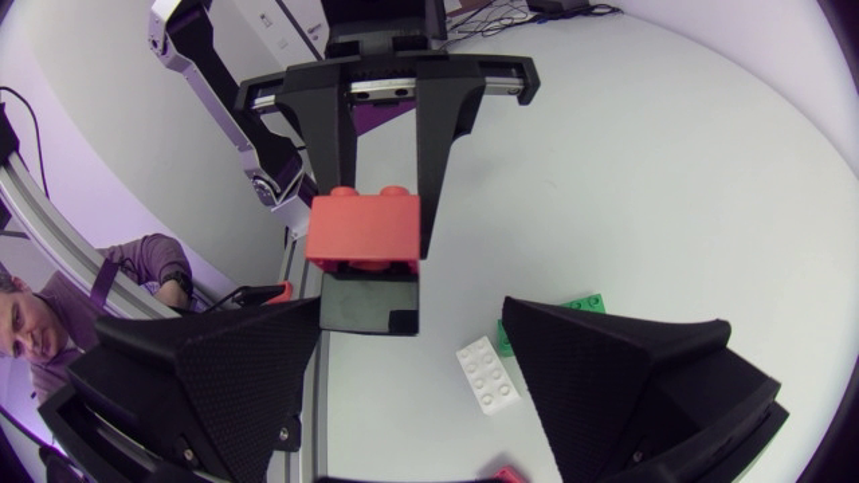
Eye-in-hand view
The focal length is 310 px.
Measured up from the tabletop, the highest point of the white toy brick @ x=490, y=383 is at 0.021 m.
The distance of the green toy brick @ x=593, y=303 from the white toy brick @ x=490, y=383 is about 0.107 m.
